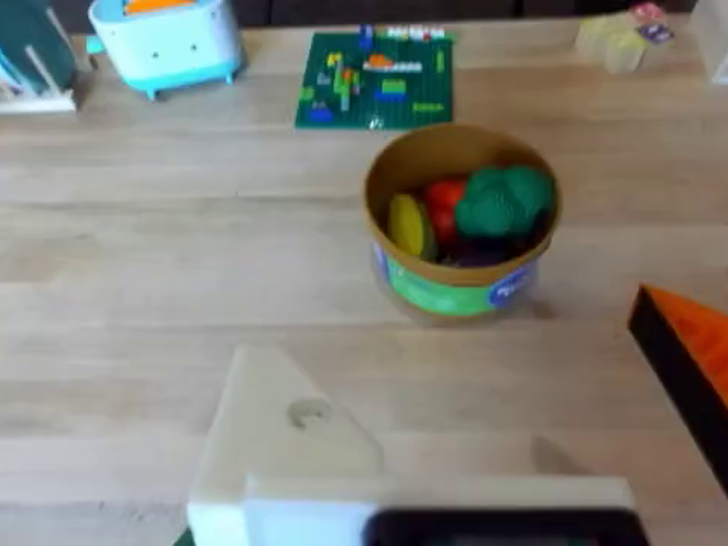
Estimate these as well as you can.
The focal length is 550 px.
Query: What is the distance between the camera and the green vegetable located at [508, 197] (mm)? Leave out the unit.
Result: 383
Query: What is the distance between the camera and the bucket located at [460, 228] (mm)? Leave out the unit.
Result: 409
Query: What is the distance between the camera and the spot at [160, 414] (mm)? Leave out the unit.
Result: 430
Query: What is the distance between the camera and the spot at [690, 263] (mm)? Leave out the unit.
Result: 464
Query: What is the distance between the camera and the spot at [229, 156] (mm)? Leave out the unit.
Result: 571
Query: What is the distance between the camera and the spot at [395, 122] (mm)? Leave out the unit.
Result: 575
